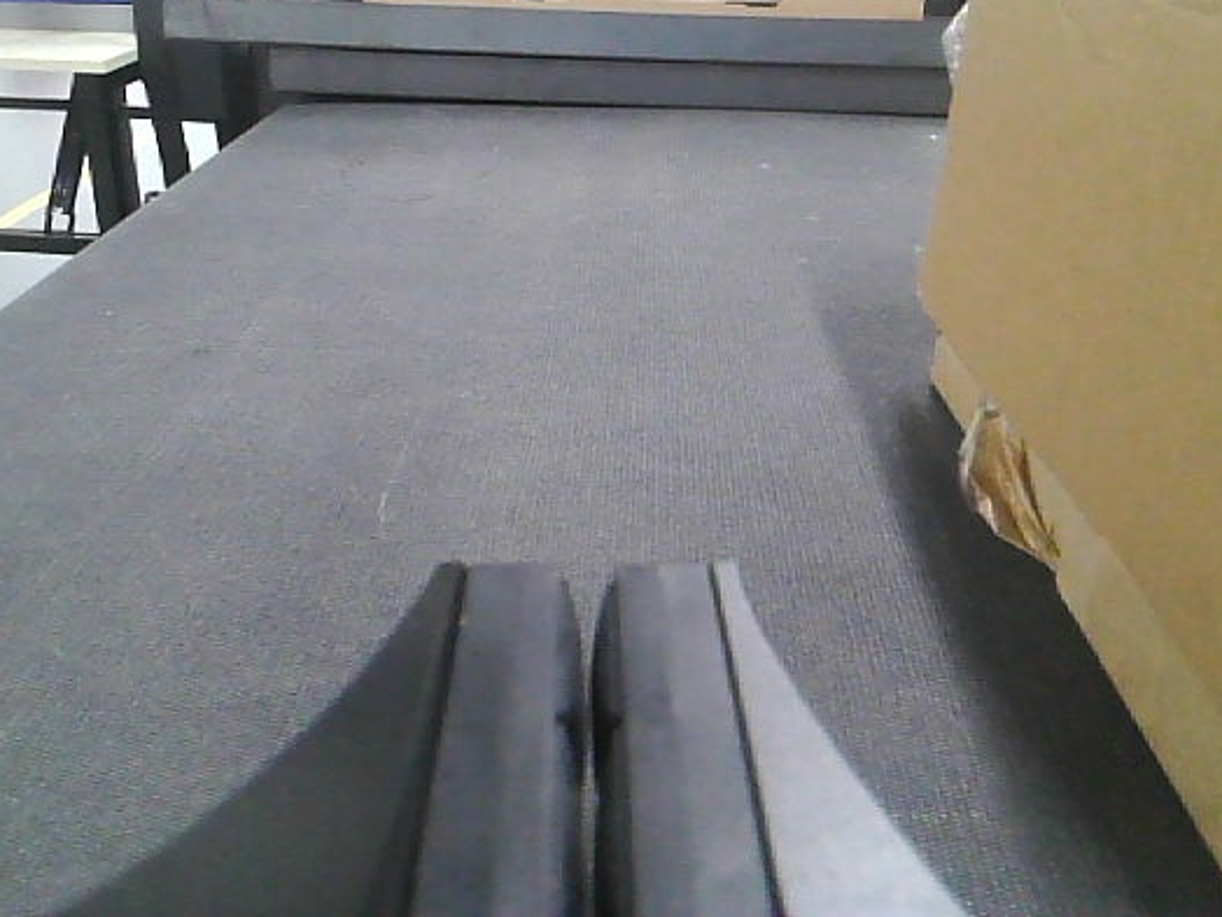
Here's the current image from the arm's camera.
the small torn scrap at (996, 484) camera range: 0.386 meters
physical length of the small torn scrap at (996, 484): 0.046 meters
